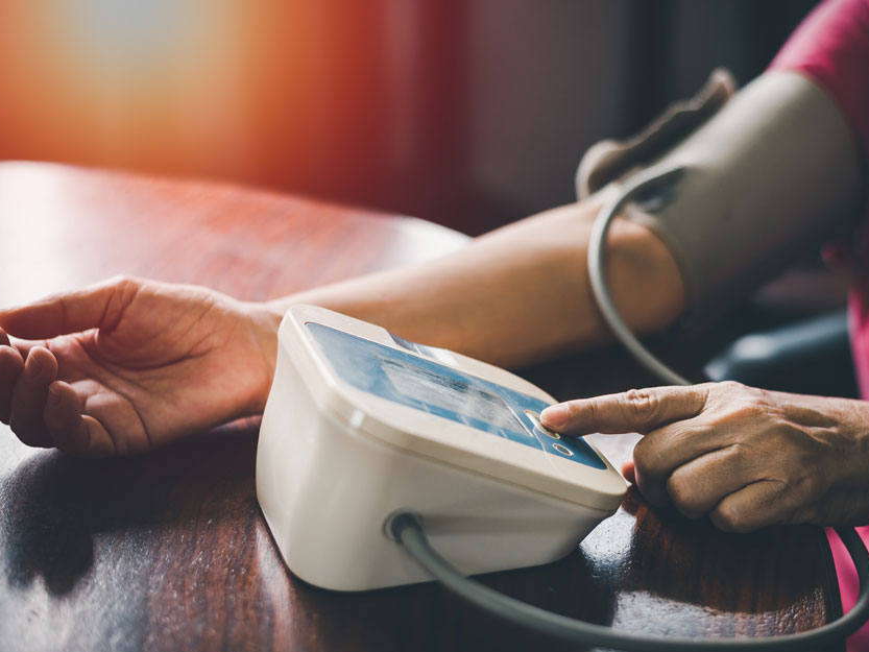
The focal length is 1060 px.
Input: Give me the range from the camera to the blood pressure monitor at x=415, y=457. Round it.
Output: The distance from the camera to the blood pressure monitor at x=415, y=457 is 34 centimeters.
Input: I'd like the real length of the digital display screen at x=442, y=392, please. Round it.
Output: In real life, the digital display screen at x=442, y=392 is about 12 centimeters long.
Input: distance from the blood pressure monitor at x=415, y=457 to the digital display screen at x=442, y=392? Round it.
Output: Measured point to point, the blood pressure monitor at x=415, y=457 and the digital display screen at x=442, y=392 are 5 centimeters apart.
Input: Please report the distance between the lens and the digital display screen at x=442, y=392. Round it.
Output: In this image, the depth of the digital display screen at x=442, y=392 is roughly 39 centimeters.
